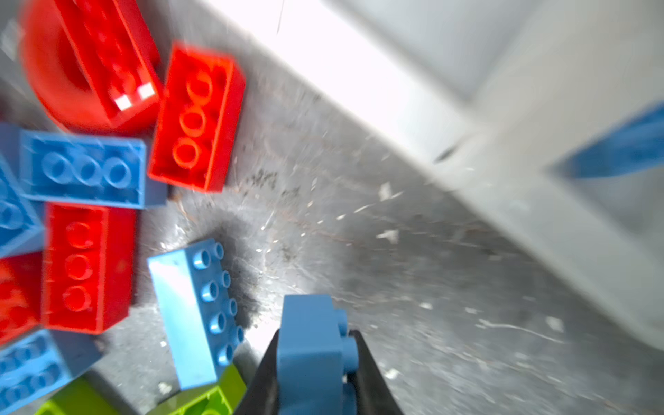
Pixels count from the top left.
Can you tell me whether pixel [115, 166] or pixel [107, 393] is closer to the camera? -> pixel [115, 166]
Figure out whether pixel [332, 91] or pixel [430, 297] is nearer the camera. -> pixel [332, 91]
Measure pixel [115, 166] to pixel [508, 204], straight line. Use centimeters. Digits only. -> 19.1
